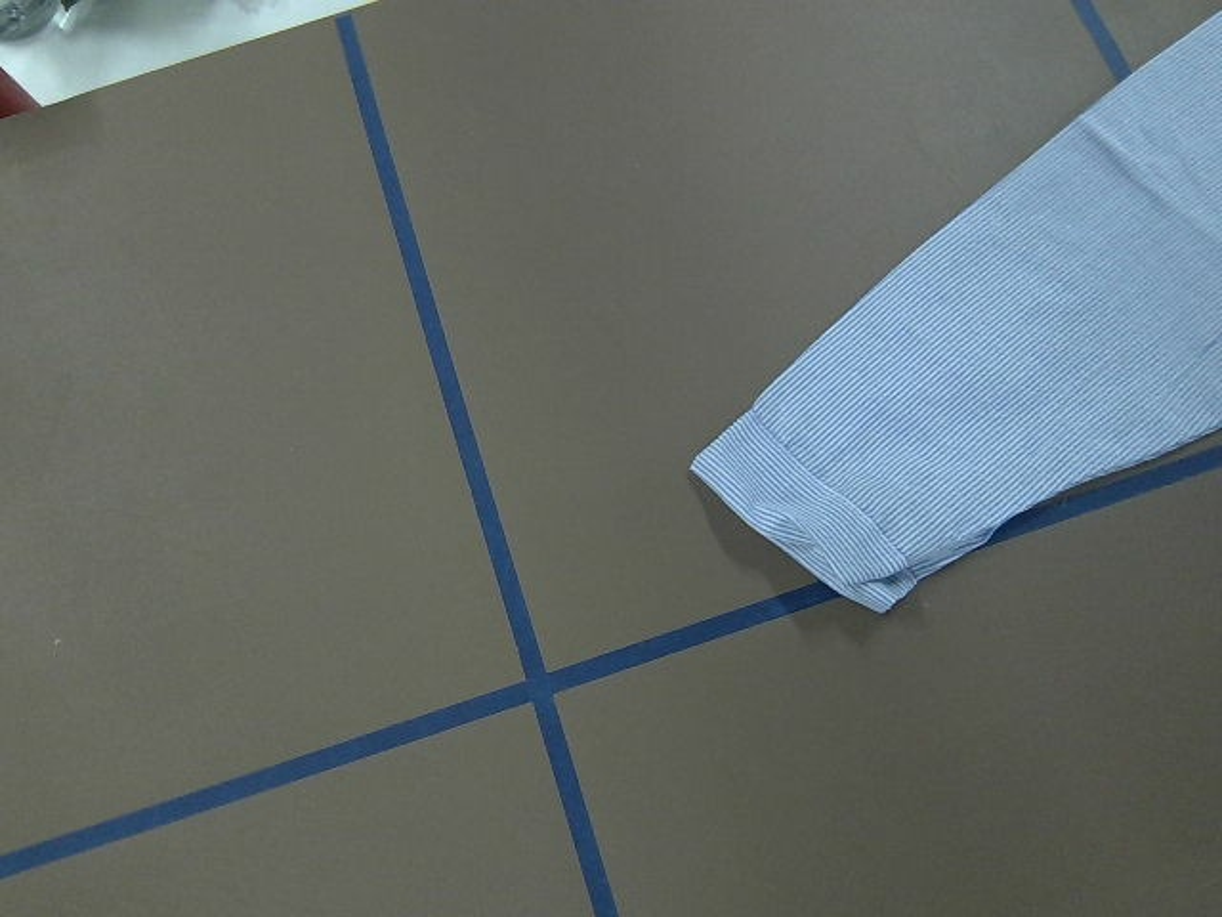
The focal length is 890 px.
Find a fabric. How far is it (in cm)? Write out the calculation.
Location: (1037, 352)
Opposite edges: (945, 229), (1135, 461)
Apparent size = sqrt((1135 - 945)^2 + (461 - 229)^2) = 300 px
Actual size ≈ 14.9 cm
Depth = focal length * actual size / apparent size = 890 * 14.9 / 300 = 44.2 cm
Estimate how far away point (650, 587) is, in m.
0.428
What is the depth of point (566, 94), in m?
0.496
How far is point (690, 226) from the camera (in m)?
0.473
